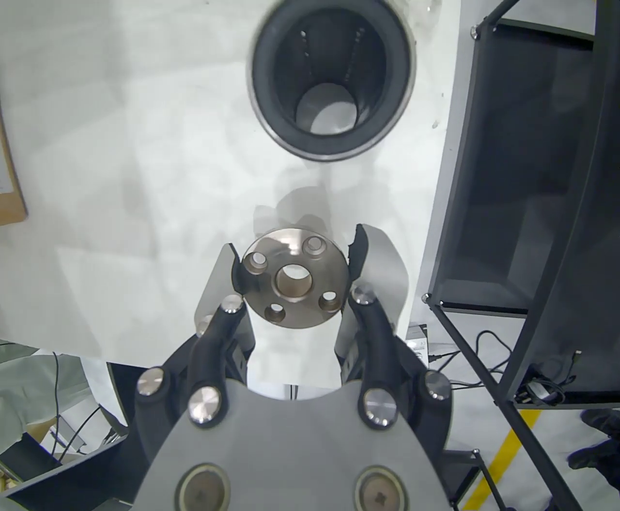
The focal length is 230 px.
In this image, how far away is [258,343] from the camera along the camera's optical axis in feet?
0.622

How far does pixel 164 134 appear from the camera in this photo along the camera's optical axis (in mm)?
143

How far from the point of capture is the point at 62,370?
0.650 metres

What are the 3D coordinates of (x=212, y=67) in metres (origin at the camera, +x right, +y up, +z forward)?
(-0.051, 0.102, 0.127)

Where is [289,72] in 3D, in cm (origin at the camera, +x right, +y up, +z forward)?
(-0.5, 6.8, 8.8)

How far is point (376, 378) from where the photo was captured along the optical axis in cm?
6.3

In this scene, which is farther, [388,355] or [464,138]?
[464,138]

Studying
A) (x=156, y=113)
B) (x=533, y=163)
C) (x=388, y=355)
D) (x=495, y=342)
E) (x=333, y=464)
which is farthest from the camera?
(x=495, y=342)

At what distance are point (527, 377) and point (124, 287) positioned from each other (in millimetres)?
637

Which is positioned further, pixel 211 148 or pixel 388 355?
pixel 211 148

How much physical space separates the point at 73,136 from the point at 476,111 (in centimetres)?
81.6

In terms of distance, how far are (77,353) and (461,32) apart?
1.033 metres

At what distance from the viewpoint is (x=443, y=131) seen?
0.124 m

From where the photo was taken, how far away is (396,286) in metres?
0.093

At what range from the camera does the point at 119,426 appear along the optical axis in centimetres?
62.5

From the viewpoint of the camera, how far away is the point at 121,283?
18.7 centimetres

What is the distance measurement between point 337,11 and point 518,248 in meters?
0.890
